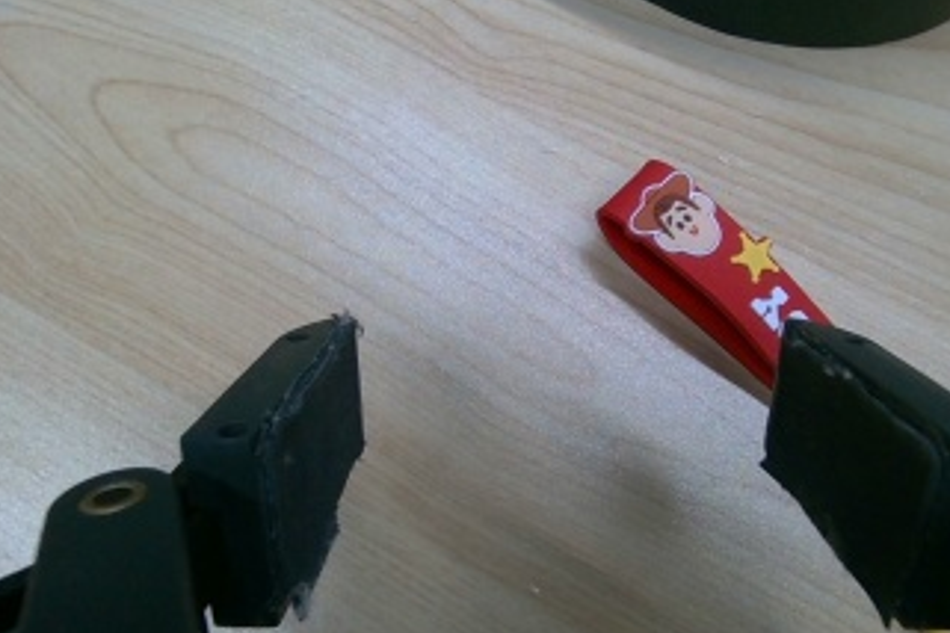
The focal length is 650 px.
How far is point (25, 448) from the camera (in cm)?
11.6
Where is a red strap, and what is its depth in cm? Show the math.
Pixel: (688, 246)
Edges: (679, 305), (744, 231)
Apparent size = √((744 - 679)² + (305 - 231)²) = 98 px
Real size ≈ 1.9 cm
Depth = focal length × real size / apparent size = 650 × 1.9 / 98 = 12.6 cm
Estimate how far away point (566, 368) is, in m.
0.13
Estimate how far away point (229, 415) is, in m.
0.07
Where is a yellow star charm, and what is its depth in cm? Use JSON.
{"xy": [756, 249], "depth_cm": 12.6}
